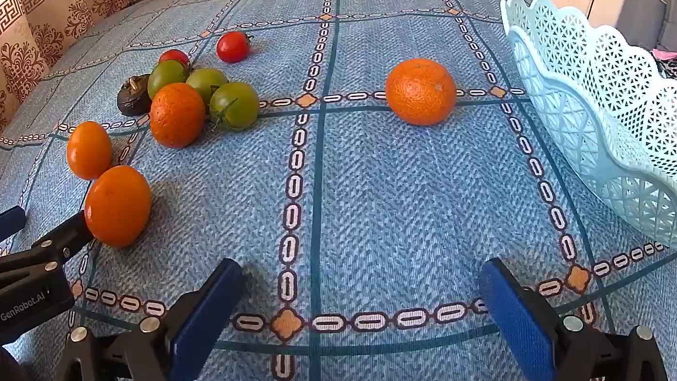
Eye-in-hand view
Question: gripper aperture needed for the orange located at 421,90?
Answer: 0.037 m.

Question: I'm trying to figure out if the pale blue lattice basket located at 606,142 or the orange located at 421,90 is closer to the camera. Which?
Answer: The pale blue lattice basket.

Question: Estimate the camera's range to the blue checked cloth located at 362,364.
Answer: 0.091 m.

